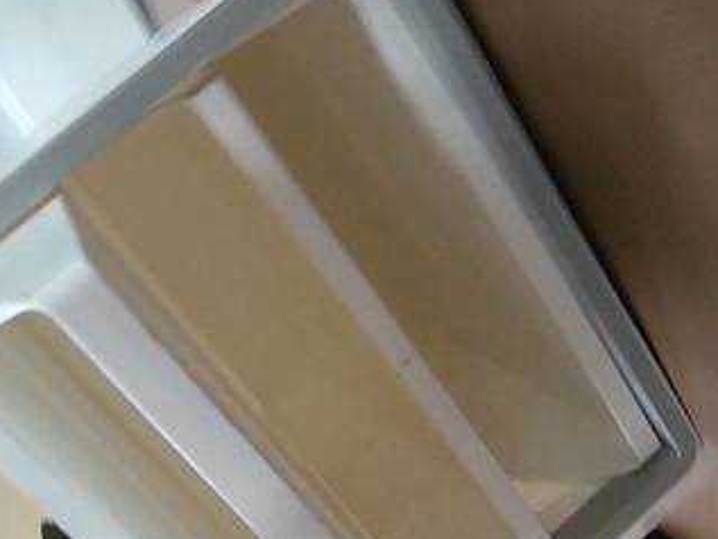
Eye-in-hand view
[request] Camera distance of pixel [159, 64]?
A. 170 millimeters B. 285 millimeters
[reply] B
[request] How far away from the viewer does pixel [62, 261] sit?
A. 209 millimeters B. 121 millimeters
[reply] A
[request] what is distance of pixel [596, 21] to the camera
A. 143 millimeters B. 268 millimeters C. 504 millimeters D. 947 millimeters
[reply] B
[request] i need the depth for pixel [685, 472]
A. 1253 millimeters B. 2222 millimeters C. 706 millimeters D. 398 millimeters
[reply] D
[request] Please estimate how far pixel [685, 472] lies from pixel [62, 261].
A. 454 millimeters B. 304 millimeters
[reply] B
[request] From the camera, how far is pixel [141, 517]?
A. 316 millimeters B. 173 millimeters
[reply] A
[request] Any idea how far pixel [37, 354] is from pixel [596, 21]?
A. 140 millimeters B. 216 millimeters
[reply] B
